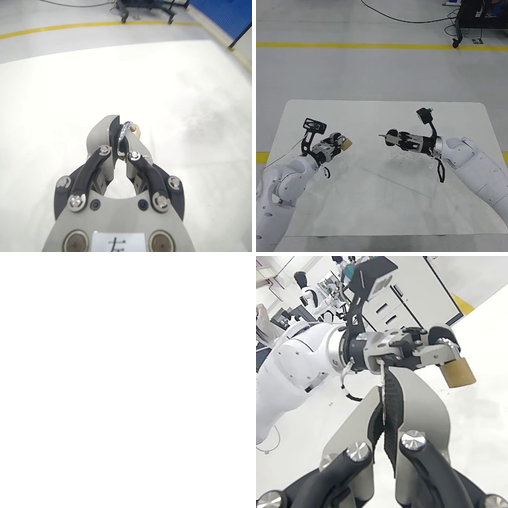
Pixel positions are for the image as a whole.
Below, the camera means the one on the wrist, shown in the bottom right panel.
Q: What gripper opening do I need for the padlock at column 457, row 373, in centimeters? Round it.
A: 3 centimetres
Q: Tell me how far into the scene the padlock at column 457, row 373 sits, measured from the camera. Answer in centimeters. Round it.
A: 29 centimetres
